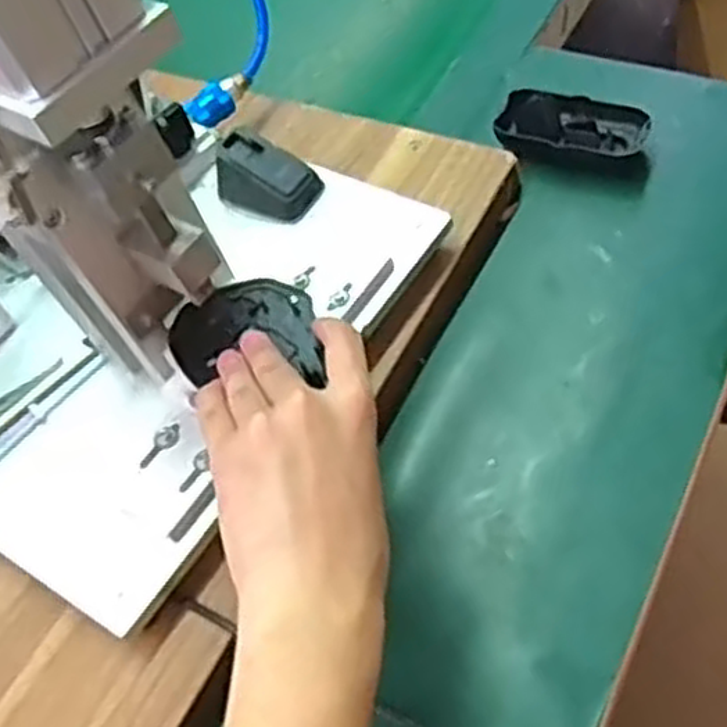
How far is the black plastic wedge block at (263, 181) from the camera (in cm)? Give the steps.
Edges: (218, 147), (319, 198)
Real size ≈ 7.4 cm
Apparent size = √((319 - 218)² + (198 - 147)²) = 113 px
Focal length ≈ 920 px
Distance = focal length × real size / apparent size = 920 × 7.4 / 113 = 60.2 cm
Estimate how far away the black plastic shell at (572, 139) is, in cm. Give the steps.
Edges: (494, 119), (647, 146)
Real size ≈ 11.3 cm
Apparent size = √((647 - 494)² + (146 - 119)²) = 155 px
Distance = focal length × real size / apparent size = 920 × 11.3 / 155 = 67.1 cm
